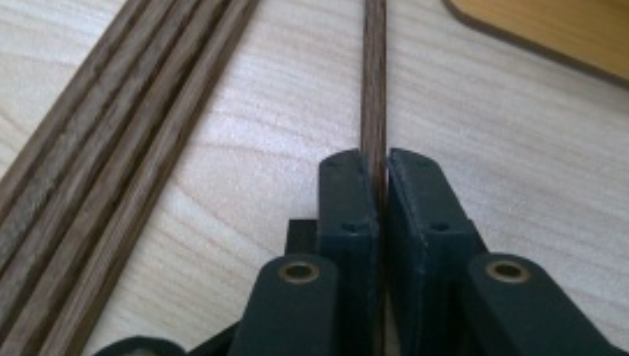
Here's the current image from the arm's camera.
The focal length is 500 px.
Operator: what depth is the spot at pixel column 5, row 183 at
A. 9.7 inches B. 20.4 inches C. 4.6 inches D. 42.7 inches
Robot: C. 4.6 inches
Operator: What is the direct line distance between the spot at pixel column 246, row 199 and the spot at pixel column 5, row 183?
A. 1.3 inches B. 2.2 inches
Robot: B. 2.2 inches
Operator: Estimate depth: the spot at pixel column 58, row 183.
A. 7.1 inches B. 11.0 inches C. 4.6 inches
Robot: C. 4.6 inches
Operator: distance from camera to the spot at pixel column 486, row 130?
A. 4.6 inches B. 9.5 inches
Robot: A. 4.6 inches
